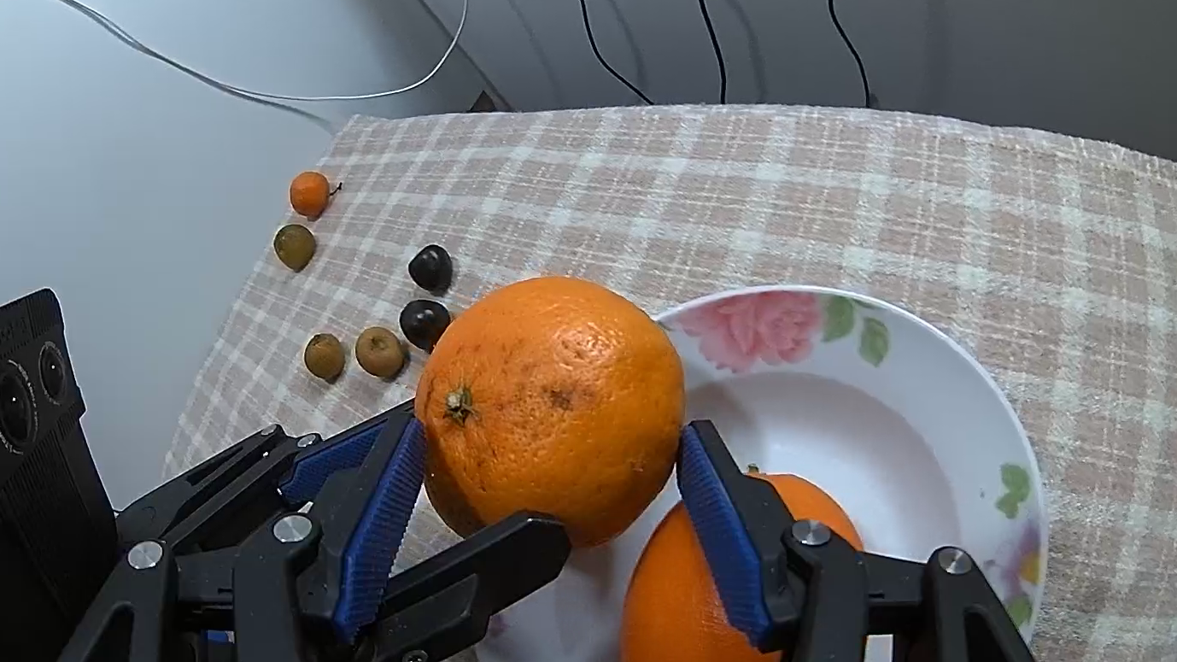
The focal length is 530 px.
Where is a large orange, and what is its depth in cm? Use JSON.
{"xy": [555, 407], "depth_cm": 10.6}
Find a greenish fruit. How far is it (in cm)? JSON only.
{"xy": [295, 245], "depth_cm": 37.6}
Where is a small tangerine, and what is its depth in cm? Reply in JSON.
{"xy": [311, 192], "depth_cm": 39.8}
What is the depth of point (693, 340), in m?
0.172
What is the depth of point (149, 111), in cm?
33.4
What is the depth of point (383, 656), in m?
0.076
